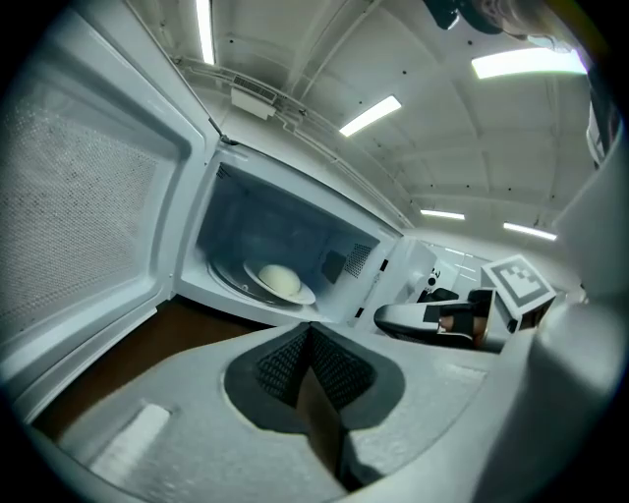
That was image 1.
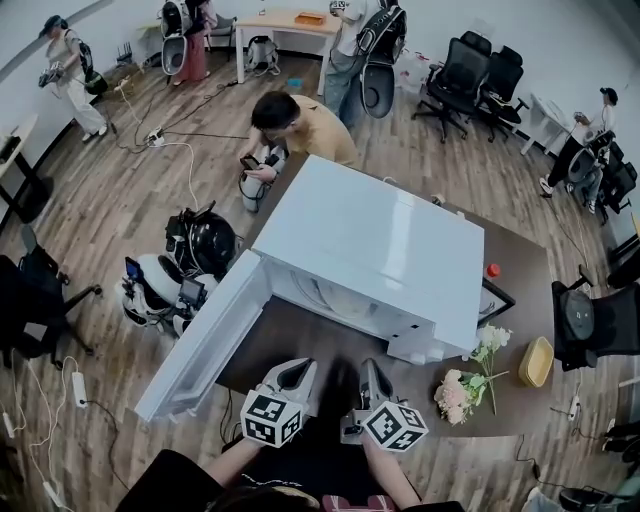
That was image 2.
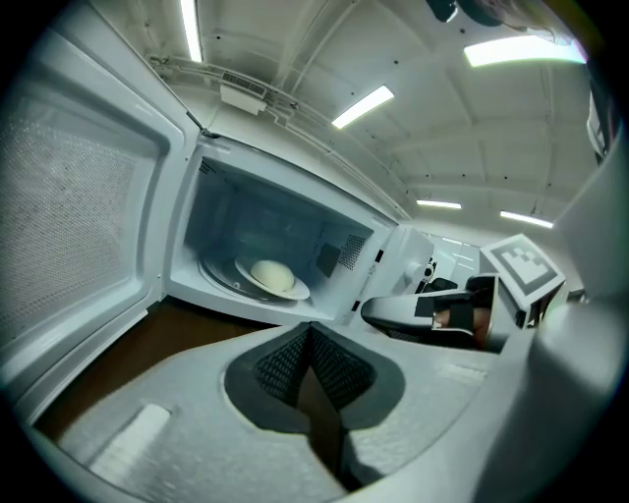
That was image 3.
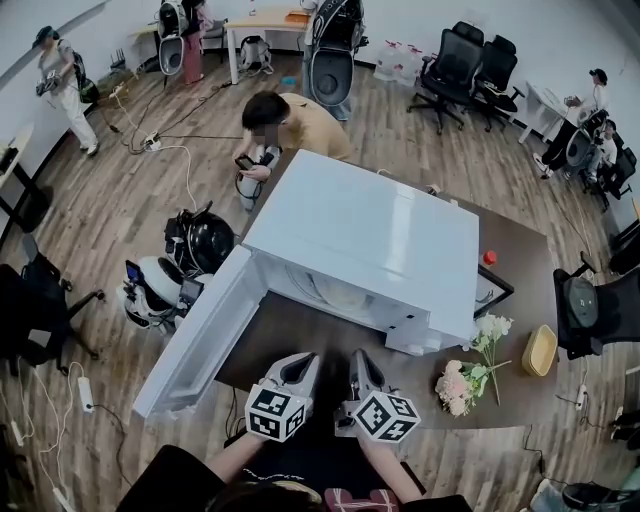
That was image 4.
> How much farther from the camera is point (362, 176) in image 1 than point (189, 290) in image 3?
324 cm
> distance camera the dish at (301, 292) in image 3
about 28 cm
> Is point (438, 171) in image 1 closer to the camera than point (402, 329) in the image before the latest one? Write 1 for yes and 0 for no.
0
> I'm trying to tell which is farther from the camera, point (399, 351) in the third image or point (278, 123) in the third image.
point (278, 123) in the third image
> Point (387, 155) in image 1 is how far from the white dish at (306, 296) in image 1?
about 427 cm
